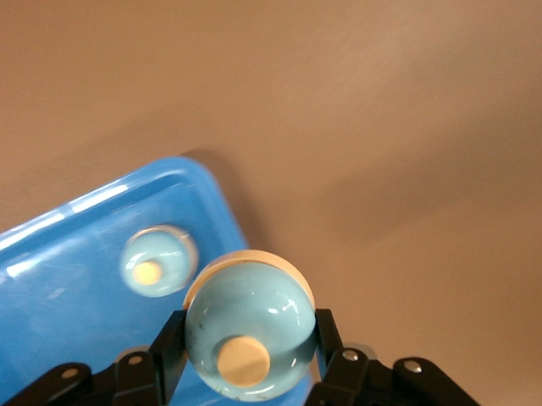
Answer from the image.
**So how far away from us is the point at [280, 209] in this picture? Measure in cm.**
30.6

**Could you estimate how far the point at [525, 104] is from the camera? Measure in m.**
0.292

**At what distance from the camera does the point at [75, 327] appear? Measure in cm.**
32.1

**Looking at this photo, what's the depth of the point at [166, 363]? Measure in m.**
0.120

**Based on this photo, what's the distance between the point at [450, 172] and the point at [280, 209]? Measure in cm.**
16.0

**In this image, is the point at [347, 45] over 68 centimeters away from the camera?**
no

